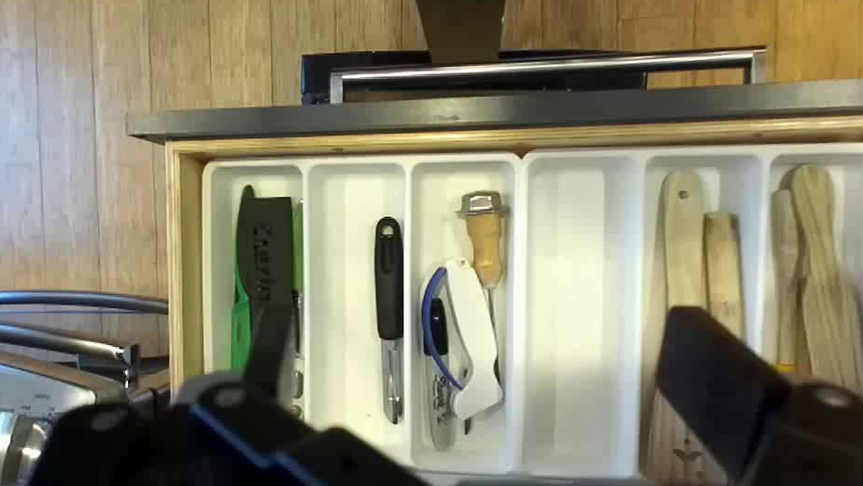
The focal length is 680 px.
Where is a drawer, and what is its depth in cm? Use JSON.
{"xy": [539, 164], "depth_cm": 59.2}
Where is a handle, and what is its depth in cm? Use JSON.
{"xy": [390, 248], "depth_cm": 61.0}
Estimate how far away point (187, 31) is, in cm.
149.9
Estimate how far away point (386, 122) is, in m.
0.569
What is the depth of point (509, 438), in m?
0.592
